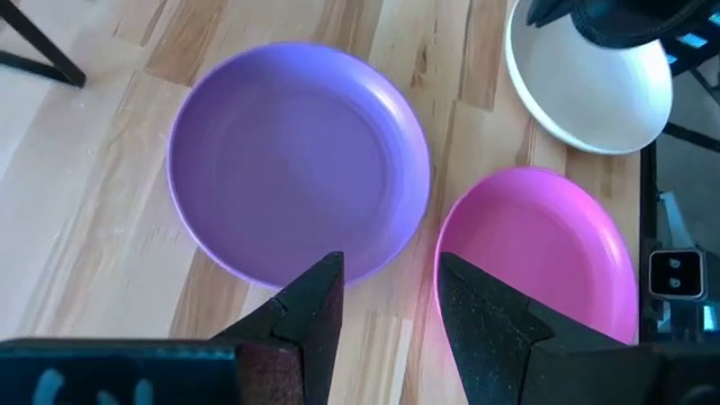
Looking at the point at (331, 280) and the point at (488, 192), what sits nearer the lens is the point at (331, 280).
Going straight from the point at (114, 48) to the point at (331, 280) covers 310mm.
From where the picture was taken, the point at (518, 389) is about 63mm away.
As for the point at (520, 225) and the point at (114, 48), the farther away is the point at (520, 225).
